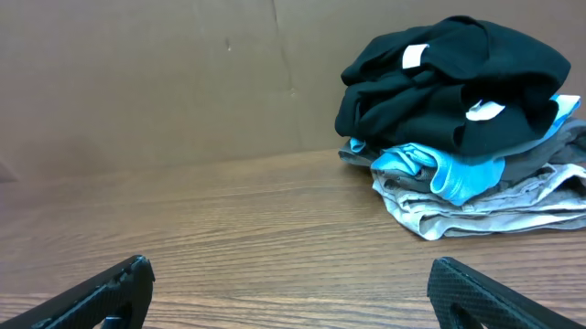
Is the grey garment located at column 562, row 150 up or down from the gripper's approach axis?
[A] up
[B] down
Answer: B
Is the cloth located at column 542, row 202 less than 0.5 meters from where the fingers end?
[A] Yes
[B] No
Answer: A
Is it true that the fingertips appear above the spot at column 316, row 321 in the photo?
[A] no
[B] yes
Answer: B
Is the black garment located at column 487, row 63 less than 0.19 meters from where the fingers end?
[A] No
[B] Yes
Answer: A
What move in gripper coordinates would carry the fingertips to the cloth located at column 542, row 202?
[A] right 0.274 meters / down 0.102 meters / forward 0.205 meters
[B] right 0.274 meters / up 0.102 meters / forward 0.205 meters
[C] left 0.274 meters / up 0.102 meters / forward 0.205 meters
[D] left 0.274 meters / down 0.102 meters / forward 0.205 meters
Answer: A
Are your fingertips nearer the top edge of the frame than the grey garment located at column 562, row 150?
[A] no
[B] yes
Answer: A
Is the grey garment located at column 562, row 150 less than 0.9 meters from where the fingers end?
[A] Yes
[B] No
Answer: A
